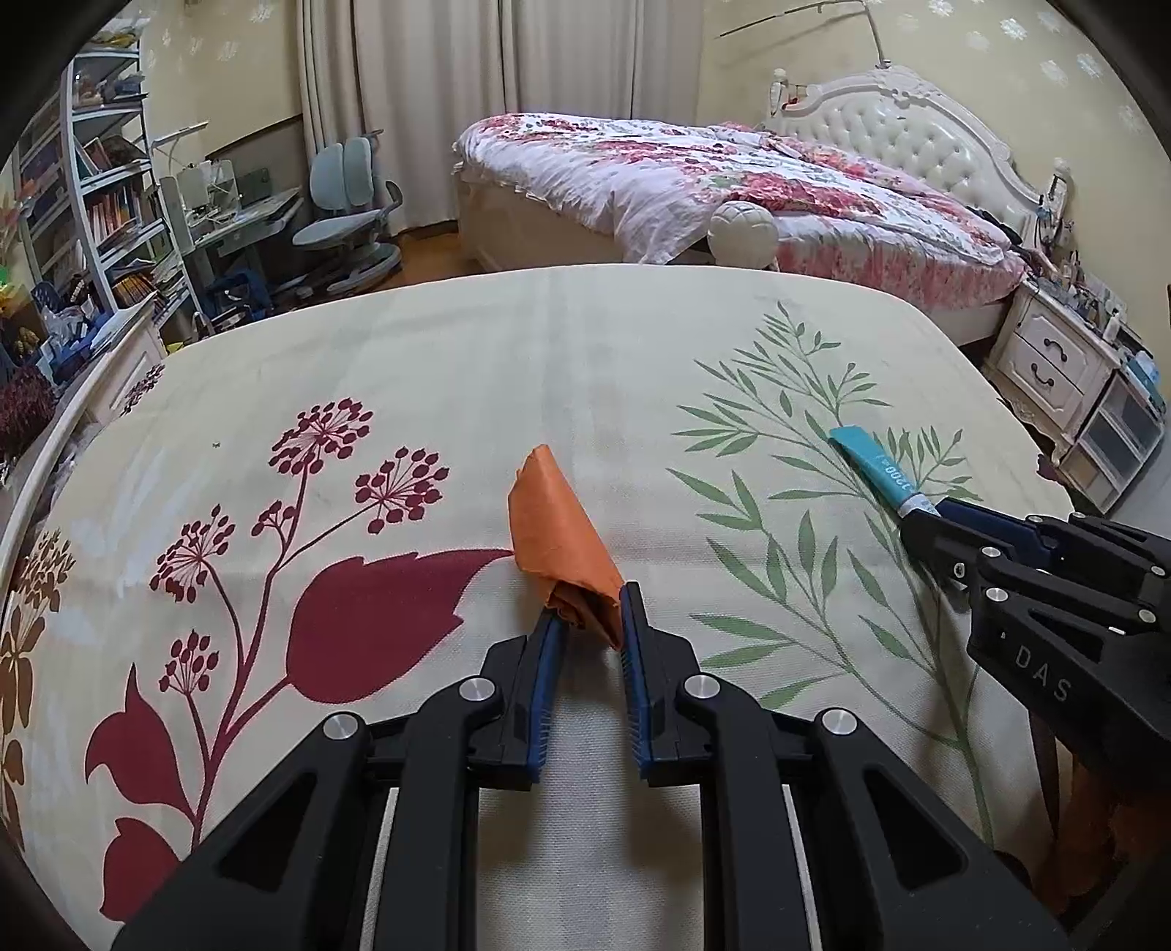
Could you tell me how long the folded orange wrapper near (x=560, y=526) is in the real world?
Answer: 5.1 cm
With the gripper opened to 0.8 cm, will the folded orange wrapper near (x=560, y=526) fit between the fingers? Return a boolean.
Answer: False
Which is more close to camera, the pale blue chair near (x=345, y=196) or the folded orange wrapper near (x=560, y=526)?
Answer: The folded orange wrapper
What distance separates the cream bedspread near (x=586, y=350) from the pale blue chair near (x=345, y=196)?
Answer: 238.4 cm
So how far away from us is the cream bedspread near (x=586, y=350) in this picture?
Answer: 22.8 cm
